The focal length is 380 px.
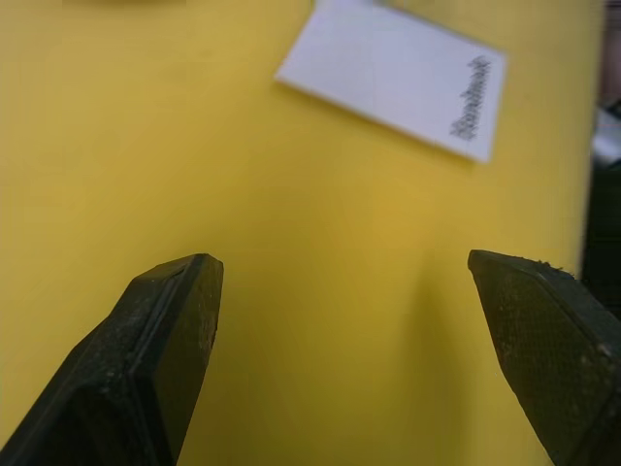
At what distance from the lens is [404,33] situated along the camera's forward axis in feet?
0.574

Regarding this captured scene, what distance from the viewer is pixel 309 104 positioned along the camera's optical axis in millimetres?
154

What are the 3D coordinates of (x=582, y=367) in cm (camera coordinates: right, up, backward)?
(4.3, -2.2, -6.0)

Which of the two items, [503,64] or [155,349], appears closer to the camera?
[155,349]

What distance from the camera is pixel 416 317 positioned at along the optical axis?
0.386ft

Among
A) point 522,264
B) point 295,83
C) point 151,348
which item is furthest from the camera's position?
point 295,83

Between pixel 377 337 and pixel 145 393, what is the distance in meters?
0.072

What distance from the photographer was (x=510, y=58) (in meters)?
0.188

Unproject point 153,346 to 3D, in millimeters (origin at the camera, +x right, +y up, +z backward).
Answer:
(-25, -19, -60)

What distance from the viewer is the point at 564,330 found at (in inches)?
2.52

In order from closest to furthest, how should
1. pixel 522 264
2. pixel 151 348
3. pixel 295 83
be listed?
pixel 151 348 → pixel 522 264 → pixel 295 83

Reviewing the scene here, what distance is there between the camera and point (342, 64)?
16.0 cm

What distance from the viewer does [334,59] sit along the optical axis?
16.1cm

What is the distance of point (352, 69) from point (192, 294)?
12.3 centimetres

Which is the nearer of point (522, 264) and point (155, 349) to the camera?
point (155, 349)

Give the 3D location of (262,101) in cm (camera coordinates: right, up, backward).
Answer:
(-1.9, 5.0, -15.3)

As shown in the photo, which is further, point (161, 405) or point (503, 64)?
point (503, 64)

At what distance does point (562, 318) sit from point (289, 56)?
0.136 meters

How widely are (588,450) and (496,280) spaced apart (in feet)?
0.121

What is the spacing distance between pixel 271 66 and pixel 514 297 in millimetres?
131

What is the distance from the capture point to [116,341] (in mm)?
60

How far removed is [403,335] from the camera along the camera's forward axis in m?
0.114
